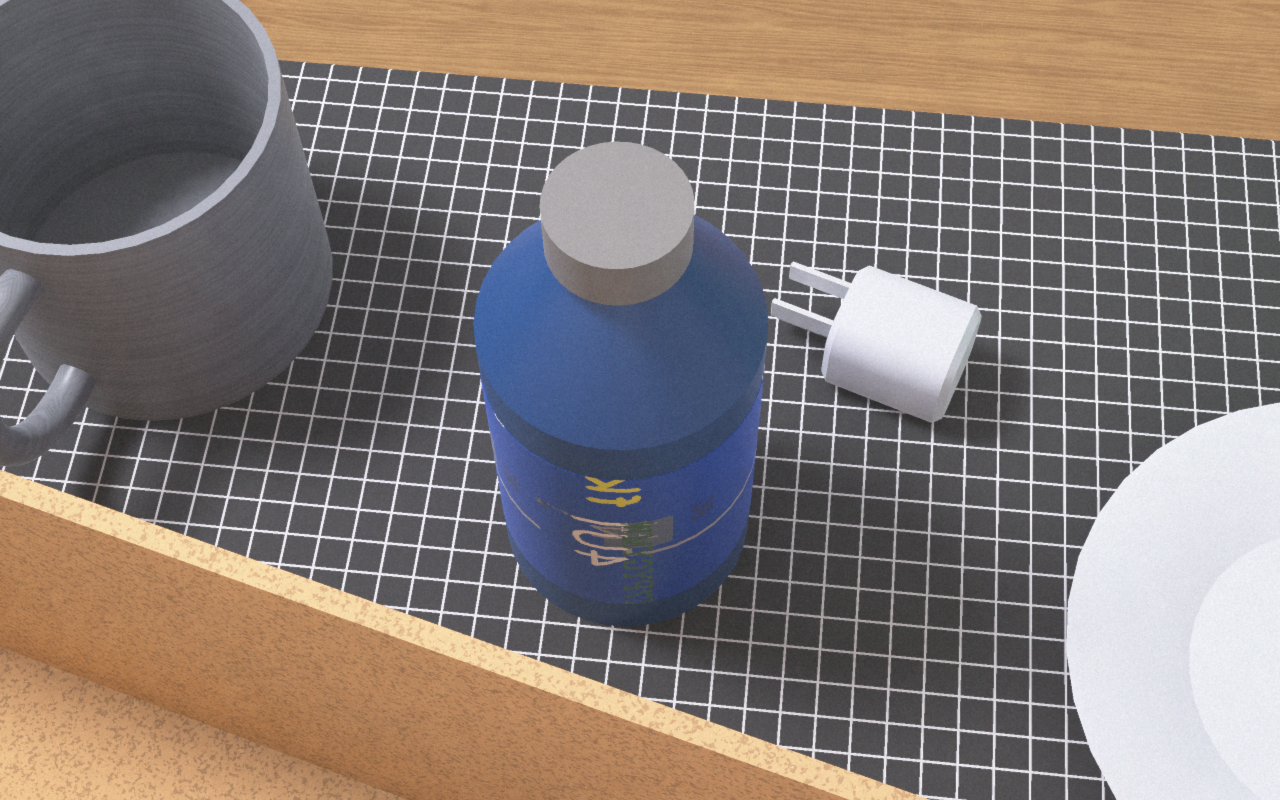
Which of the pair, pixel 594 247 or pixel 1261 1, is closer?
pixel 594 247

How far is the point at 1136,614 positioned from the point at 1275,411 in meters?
0.069

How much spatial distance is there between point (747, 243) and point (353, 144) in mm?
120

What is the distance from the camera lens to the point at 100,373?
1.522ft

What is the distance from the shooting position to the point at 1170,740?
0.429m

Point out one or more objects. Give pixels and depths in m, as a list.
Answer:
- charger (889,338): 0.463 m

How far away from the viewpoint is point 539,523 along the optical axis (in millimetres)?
417

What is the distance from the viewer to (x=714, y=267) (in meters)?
0.371

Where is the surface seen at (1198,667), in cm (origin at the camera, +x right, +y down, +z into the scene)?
(13.8, 6.6, 44.5)

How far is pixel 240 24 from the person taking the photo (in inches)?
17.85

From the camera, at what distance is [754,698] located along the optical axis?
1.463 ft

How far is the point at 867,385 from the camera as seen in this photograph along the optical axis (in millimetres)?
474

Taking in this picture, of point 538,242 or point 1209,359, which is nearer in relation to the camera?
point 538,242

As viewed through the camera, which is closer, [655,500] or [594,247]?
[594,247]

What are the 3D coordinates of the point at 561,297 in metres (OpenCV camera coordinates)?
(-0.016, -0.020, 0.360)

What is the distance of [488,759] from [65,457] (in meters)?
0.172

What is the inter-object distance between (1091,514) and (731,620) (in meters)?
0.099

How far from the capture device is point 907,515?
1.541 ft
